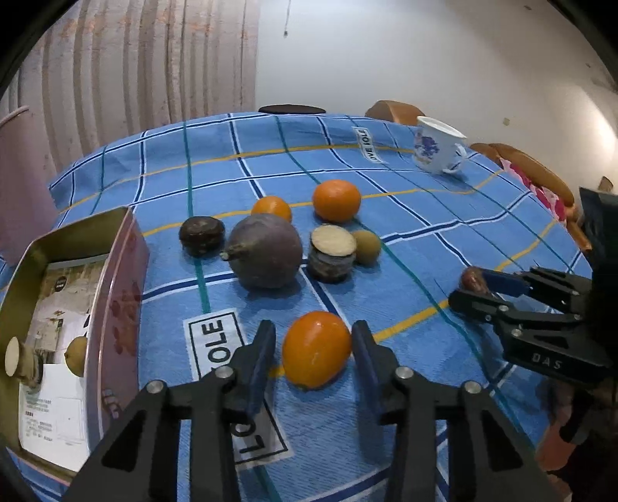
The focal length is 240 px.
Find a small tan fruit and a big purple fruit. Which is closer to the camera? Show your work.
Small tan fruit: pixel (367, 247), depth ≈ 18.0 cm
Big purple fruit: pixel (265, 251), depth ≈ 13.5 cm
Compare the depths: 13.5 < 18.0
Closer: big purple fruit
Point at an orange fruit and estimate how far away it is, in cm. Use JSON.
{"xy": [316, 350], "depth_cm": 10.4}
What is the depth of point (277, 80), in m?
1.906
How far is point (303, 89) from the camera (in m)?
1.975
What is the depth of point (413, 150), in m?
0.433
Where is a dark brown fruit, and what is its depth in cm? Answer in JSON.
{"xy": [202, 236], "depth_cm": 16.7}
